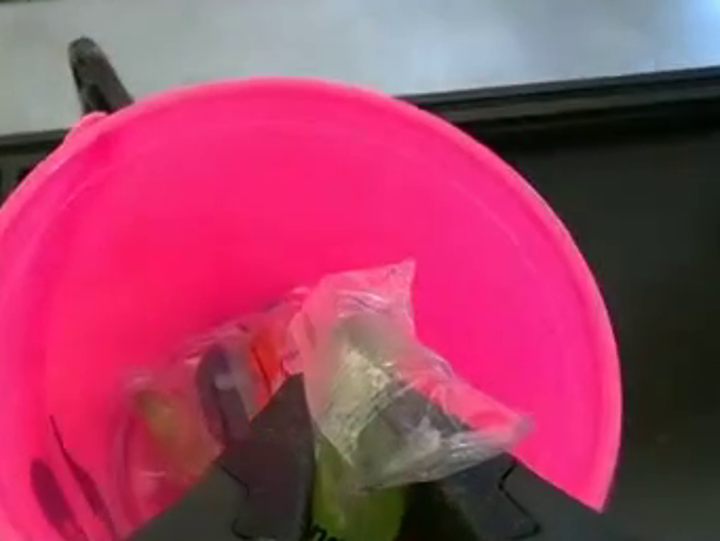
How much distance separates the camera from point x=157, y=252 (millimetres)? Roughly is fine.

194 mm

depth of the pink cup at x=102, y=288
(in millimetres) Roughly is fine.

184 mm

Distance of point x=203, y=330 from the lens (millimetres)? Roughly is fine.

226 mm

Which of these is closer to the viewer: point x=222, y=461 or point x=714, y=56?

point x=222, y=461

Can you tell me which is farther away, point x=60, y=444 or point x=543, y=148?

point x=543, y=148

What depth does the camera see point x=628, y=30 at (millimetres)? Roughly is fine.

1766 mm

